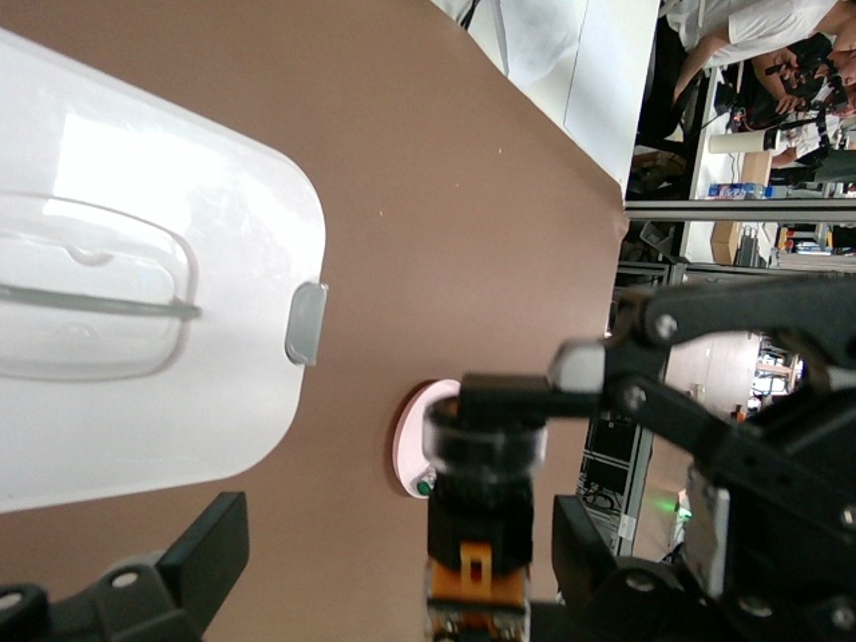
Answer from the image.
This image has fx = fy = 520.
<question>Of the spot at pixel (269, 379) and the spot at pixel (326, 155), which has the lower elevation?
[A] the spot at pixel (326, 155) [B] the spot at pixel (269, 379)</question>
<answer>A</answer>
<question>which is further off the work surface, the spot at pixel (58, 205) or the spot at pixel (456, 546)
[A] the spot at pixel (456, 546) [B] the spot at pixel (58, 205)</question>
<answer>A</answer>
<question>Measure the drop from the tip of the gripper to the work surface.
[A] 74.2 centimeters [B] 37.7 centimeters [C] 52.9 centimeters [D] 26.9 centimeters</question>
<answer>B</answer>
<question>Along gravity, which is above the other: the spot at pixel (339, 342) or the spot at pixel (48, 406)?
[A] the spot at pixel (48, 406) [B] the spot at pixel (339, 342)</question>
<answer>A</answer>
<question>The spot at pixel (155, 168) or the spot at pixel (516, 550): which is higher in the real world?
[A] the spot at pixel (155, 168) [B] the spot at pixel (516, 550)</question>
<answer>B</answer>
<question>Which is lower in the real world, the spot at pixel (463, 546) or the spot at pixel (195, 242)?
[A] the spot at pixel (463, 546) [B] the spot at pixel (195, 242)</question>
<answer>B</answer>
